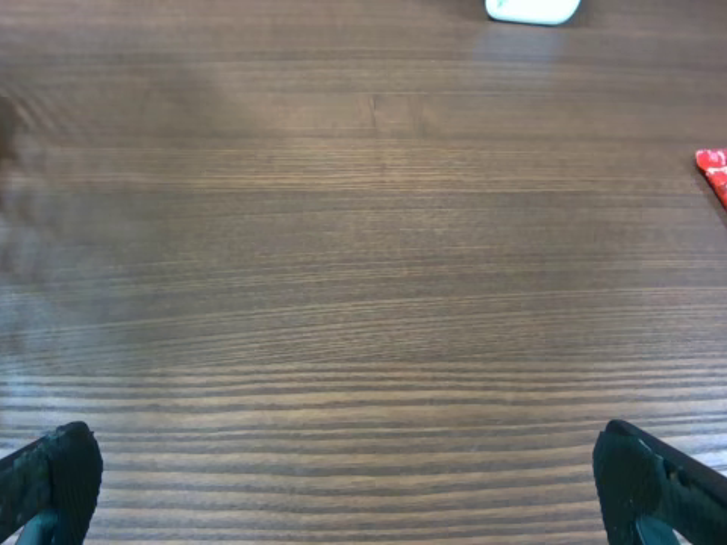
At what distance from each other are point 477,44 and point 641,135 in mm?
158

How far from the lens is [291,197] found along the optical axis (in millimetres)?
310

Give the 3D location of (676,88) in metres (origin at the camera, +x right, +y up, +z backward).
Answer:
(0.274, 0.161, -0.432)

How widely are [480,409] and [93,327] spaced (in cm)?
19.9

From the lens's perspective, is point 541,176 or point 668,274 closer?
point 668,274

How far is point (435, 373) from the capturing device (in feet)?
0.829

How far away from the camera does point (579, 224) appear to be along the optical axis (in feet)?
1.064

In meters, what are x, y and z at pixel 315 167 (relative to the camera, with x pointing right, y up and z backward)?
(-0.032, 0.070, -0.327)

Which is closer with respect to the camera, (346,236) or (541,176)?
(346,236)

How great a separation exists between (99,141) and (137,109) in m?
0.038

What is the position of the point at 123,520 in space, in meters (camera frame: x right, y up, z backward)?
(-0.099, -0.102, -0.199)

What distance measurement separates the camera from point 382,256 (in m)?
0.291

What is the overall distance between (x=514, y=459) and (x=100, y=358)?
20.5cm

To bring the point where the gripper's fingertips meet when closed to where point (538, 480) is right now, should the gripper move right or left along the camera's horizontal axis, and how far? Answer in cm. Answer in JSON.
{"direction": "right", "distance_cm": 8.4}

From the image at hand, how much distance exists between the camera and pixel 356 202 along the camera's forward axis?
12.34 inches

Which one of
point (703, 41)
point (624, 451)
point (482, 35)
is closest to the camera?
point (624, 451)

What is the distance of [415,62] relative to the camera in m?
0.410

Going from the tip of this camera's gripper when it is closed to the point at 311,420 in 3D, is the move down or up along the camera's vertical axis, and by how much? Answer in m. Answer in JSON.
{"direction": "down", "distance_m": 0.036}

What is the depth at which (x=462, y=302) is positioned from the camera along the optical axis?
0.279 meters

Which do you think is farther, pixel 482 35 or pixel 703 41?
pixel 703 41

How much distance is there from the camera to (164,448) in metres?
0.216

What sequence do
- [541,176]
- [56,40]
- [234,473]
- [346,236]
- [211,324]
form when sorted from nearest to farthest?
[234,473], [211,324], [346,236], [541,176], [56,40]

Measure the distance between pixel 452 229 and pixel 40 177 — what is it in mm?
257

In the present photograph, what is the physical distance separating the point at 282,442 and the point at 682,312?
24.3 cm

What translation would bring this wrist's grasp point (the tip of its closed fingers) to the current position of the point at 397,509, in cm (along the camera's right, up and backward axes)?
(1.8, -6.9, -11.9)

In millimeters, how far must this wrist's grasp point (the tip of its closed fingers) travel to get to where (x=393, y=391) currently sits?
152

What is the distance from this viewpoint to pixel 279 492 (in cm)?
21.2
